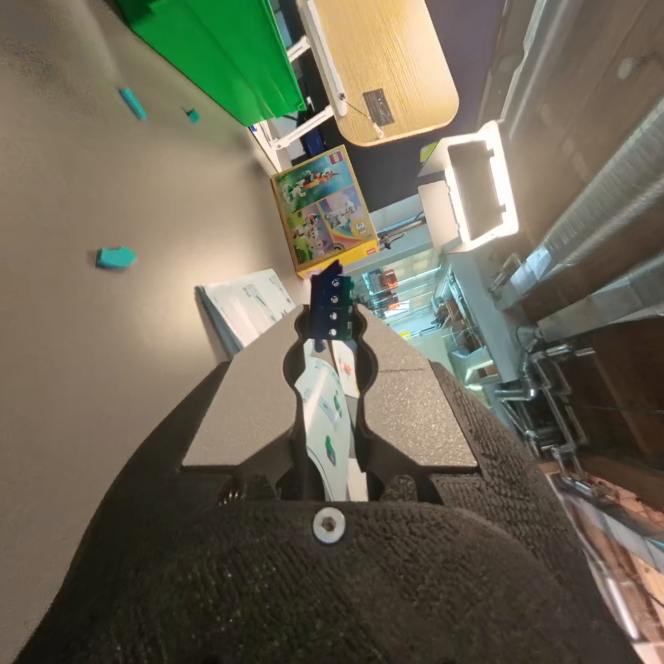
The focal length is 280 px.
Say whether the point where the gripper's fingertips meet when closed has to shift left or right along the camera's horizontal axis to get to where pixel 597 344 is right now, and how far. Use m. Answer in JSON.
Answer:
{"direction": "right", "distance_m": 3.189}

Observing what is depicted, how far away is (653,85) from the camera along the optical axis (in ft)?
6.944

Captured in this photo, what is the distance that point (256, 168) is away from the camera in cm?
44.1

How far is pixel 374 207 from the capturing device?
2328mm

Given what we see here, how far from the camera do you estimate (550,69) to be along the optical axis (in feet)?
7.766

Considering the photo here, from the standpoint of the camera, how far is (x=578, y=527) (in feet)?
14.286

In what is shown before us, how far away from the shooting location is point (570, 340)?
3498mm

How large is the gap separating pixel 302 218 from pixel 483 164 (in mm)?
358

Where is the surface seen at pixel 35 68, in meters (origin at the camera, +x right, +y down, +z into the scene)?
(-0.136, -0.121, 0.128)

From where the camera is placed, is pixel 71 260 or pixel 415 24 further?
pixel 415 24

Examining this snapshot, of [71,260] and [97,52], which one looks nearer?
[71,260]

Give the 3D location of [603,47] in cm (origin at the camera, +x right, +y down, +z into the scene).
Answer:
(219.3, -229.7, 225.2)

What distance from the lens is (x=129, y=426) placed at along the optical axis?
11.5 centimetres

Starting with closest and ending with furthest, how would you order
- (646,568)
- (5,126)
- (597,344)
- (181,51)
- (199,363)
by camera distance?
(5,126), (199,363), (181,51), (597,344), (646,568)

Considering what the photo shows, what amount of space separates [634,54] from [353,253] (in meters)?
3.480

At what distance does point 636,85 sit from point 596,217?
108.9 centimetres

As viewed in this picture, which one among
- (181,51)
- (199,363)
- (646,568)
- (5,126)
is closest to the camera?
(5,126)

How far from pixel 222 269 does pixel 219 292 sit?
33 mm

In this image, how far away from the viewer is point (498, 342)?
4.745 metres

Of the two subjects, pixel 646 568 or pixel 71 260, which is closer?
pixel 71 260

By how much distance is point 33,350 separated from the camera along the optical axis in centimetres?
9.3

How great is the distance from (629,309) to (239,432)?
3.391 m

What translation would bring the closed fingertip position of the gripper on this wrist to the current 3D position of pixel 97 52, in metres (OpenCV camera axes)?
(-0.145, -0.160, 0.019)

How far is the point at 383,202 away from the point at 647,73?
218.5 centimetres

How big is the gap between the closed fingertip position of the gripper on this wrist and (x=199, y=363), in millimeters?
87

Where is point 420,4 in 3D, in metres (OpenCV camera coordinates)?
(0.167, -0.621, 0.528)

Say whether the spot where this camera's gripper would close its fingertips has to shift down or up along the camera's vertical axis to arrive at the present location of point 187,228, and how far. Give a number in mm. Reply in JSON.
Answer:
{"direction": "up", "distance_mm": 61}
